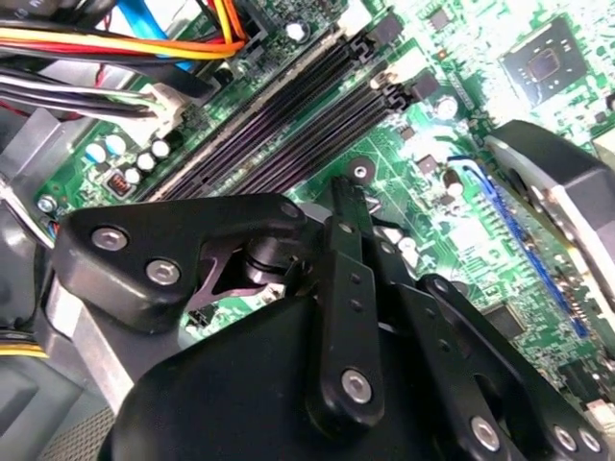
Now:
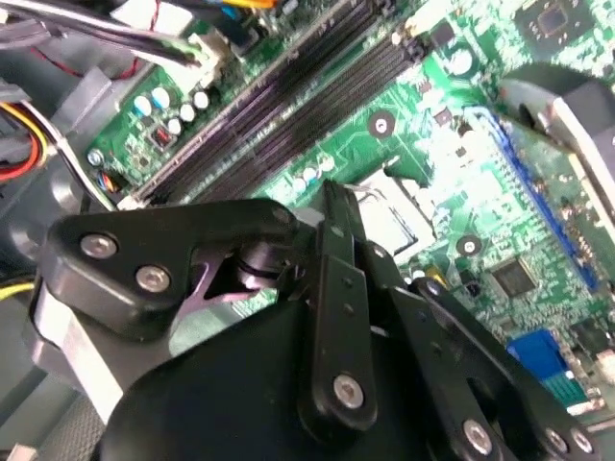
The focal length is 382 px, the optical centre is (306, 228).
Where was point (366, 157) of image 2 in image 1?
hidden
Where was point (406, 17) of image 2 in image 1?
[386, 61]
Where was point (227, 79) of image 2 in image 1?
[190, 122]
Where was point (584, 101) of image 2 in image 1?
[586, 189]
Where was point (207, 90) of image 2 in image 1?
[166, 139]
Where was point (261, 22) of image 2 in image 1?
[224, 65]
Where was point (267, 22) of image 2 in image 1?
[231, 64]
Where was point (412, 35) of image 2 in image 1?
[393, 83]
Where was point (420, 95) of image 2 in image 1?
[402, 142]
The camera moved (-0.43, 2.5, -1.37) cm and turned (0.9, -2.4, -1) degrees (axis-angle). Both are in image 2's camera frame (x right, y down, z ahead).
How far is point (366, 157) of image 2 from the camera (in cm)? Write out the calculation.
Same point in image 1: hidden, so can't triangulate
Estimated depth ≈ 17.3 cm
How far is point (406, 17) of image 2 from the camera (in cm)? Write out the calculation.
Same point in image 1: (386, 61)
Lens distortion: small
With the camera's turn undone = (386, 61) rotated by (-0.9, 2.4, 1) degrees = (405, 68)
Shift in y = 68 - 17 = 51 px
Pixels from centre = 68 - 228 = -160 px
Depth = (focal length · move down - pixels from centre · move ahead) / shift = (382 · 2.5 - (-160) · (-1.37)) / 51 = (955 - 219.2) / 51 = 735.8 / 51 = 14.4 cm
